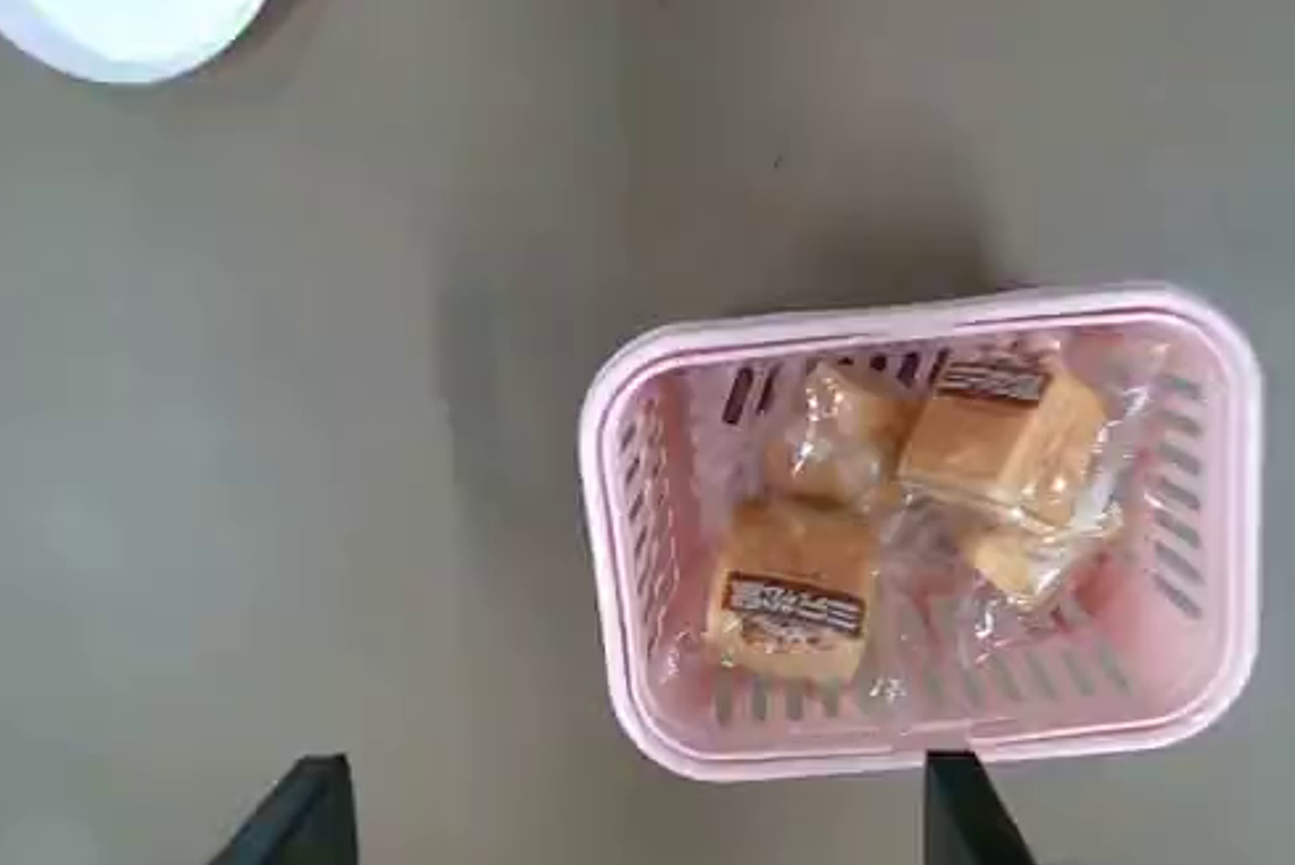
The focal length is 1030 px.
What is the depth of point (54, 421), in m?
0.581
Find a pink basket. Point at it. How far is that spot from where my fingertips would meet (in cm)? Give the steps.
Where the fingertips would meet: pixel (647, 762), depth ≈ 15.6 cm
Pink basket: pixel (1150, 662), depth ≈ 47.3 cm
Ahead = object depth − fingertip depth = 47.3 − 15.6 = 31.7 cm
Right of the fingertips ≈ 21.6 cm
Down from the fingertips ≈ 6.6 cm
Straight-line distance = √(ahead² + right² + down²) = √(31.7² + 21.6² + 6.6²) = 38.9 cm
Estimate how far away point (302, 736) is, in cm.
61.9
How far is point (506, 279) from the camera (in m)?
0.558
